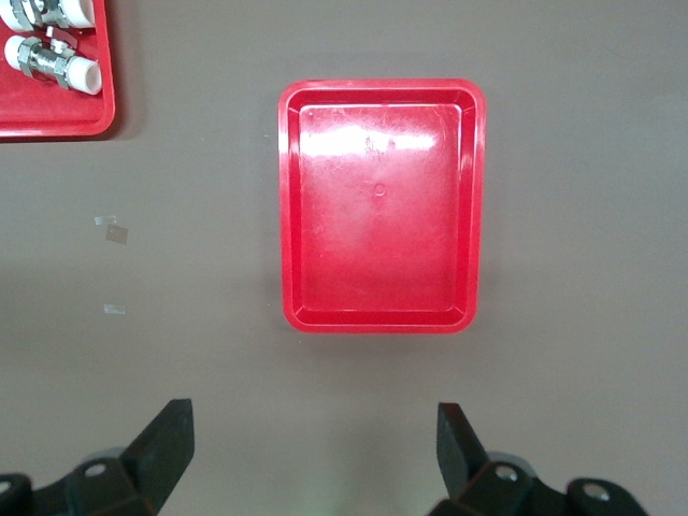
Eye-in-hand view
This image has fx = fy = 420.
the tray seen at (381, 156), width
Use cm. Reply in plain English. Approximately 26.1 centimetres.
